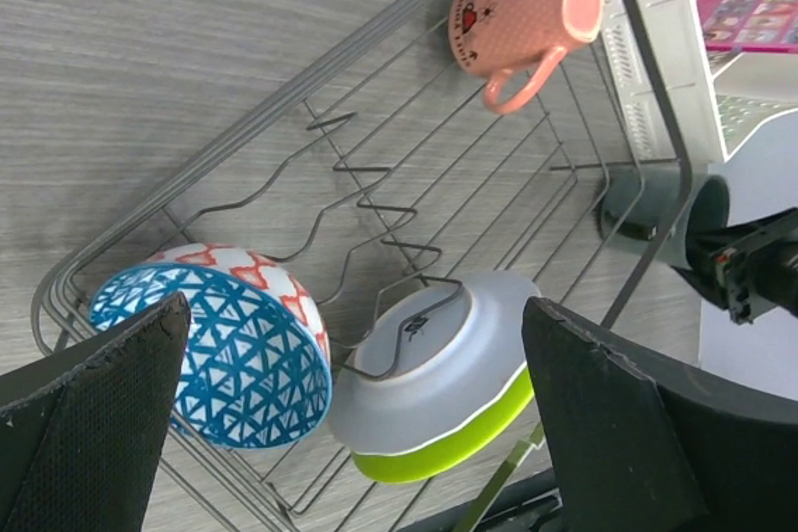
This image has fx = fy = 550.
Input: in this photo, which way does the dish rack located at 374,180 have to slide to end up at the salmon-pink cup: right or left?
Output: Right.
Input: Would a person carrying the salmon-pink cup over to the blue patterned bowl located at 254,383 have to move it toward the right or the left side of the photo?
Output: Left.
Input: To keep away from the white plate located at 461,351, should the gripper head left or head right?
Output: Left.
